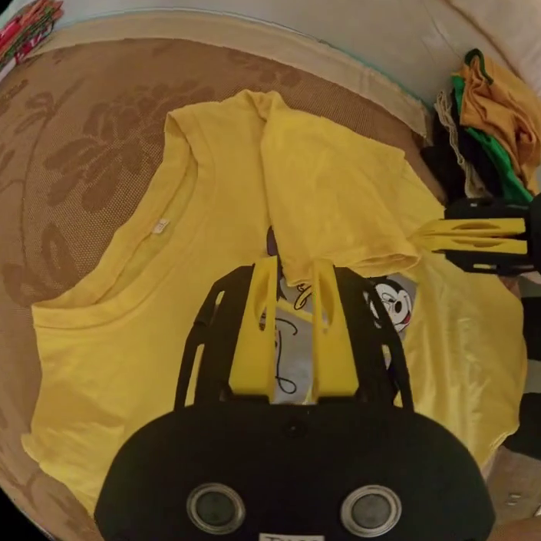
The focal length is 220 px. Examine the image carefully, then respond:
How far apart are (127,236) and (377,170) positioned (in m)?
0.32

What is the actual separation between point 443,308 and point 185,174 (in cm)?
39.5

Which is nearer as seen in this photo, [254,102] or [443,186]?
[254,102]

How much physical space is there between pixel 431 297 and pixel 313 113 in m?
0.33

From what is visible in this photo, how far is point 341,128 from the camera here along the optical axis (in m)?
0.26

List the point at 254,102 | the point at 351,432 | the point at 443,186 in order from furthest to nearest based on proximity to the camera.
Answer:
the point at 443,186 → the point at 254,102 → the point at 351,432

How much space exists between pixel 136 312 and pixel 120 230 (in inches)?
3.30

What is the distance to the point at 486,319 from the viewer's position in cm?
27.8

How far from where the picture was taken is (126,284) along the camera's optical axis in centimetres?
19.2

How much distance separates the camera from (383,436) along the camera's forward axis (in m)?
0.04

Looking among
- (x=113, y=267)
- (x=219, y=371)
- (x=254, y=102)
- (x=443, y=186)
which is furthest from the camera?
(x=443, y=186)

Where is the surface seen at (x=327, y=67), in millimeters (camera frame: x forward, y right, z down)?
(306, 98, -407)

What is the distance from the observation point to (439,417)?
0.23 metres

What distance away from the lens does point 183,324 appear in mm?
197

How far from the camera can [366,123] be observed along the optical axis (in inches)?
11.56

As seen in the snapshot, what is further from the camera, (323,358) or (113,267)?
(113,267)

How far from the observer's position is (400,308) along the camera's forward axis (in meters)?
0.24

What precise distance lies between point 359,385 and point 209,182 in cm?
23.0

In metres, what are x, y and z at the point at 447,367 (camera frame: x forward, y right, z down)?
(0.241, 0.264, 0.154)

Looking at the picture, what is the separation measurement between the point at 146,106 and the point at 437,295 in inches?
19.77

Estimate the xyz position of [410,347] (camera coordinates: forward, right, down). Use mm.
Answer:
(238, 181, 104)

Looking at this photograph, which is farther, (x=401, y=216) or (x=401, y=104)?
(x=401, y=104)

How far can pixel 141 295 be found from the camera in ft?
0.63
